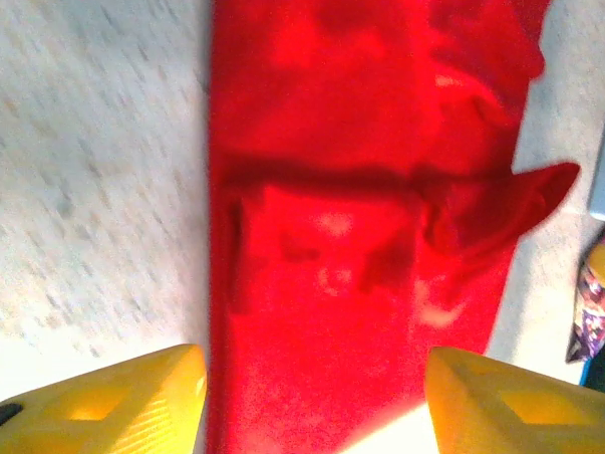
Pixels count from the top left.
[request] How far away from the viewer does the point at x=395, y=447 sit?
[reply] It's 11.4 inches away.
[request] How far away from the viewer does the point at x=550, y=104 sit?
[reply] It's 11.9 inches away.
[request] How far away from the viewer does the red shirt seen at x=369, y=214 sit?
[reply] It's 6.8 inches away.
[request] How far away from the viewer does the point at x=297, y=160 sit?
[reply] It's 6.2 inches away.
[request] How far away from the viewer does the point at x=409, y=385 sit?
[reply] It's 8.7 inches away.
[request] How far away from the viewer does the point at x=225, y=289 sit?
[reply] It's 6.0 inches away.
